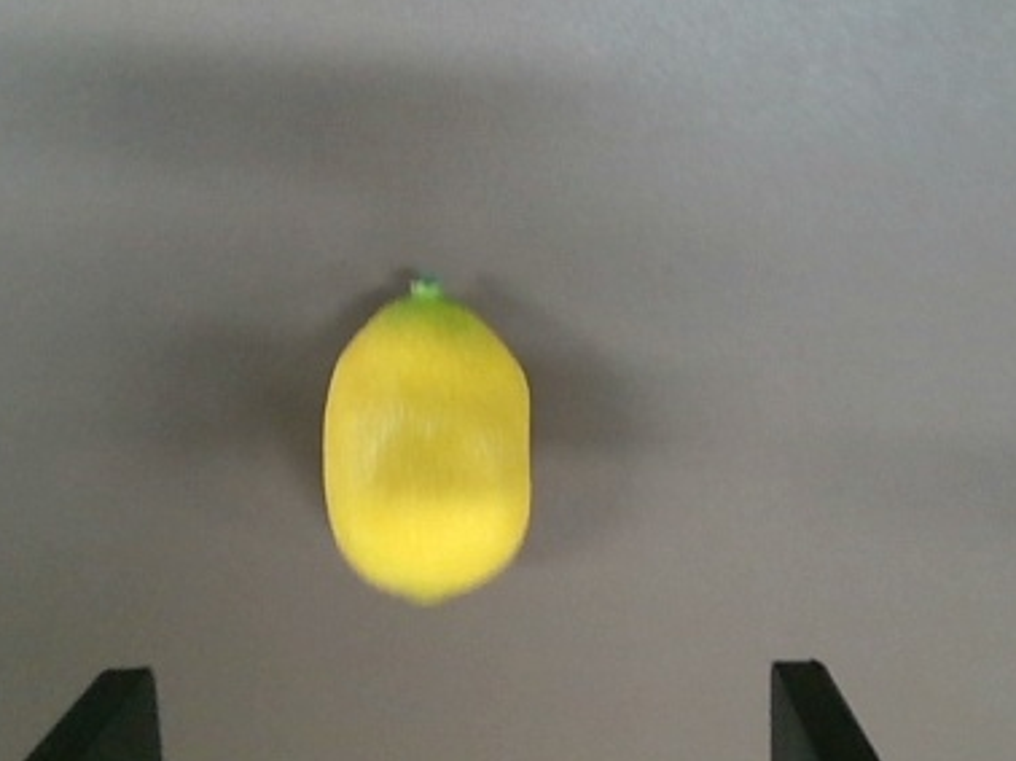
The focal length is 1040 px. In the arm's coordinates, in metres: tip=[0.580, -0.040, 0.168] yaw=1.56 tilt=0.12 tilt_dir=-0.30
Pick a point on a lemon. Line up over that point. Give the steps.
Lemon: pixel (426, 453)
Spot straight below the gripper: (507, 415)
Error right in the picture ~ -0.021 m
Error up in the picture ~ -0.005 m
Picture right, in the arm's axes = (cos(yaw), sin(yaw)) = (cos(1.56), sin(1.56)) = (0.011, 1.000)
Picture up, in the arm's axes = (-sin(yaw), cos(yaw)) = (-1.000, 0.011)
Move = error right * picture right + error up * picture up = -0.021 * (0.011, 1.000) + (-0.005) * (-1.000, 0.011) = (0.005, -0.021) m
New position = tip + move = (0.580, -0.040) + (0.005, -0.021) = (0.585, -0.061) m
Length of the move = sqrt(0.005**2 + (-0.021)**2) = 0.022 m
Lined up before moving (within 0.02 m)? 0.022 >= 0.02, so no
